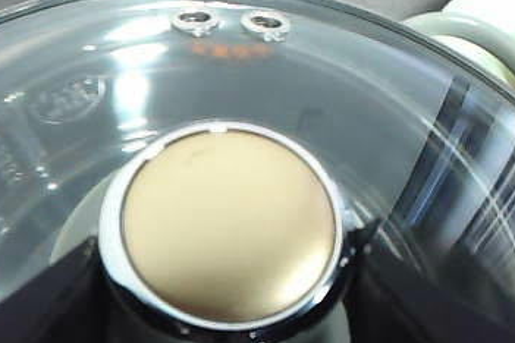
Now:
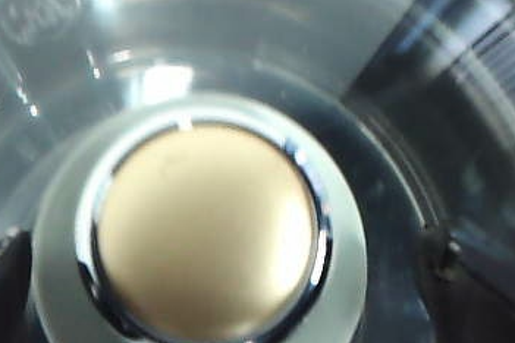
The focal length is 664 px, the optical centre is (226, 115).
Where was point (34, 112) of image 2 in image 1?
[53, 186]
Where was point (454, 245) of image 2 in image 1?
on the gripper
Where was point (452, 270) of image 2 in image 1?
on the gripper
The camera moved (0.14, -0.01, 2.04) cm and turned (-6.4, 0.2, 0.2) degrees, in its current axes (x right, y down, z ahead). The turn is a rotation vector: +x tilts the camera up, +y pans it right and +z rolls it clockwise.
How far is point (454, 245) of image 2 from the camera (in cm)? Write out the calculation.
In image 1: it moves with the camera, so can't triangulate
Depth ≈ 12.0 cm
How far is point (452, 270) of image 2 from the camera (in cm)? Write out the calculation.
In image 1: it moves with the camera, so can't triangulate
Depth ≈ 11.9 cm
